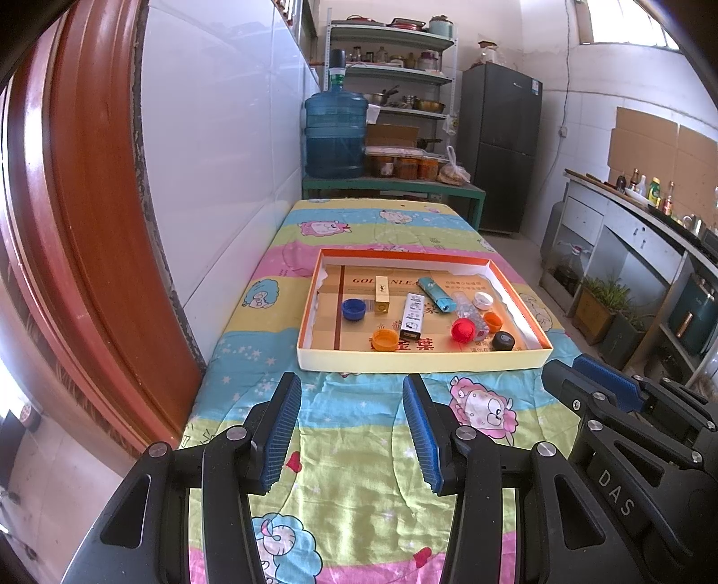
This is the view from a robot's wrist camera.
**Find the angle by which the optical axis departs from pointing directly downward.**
56°.

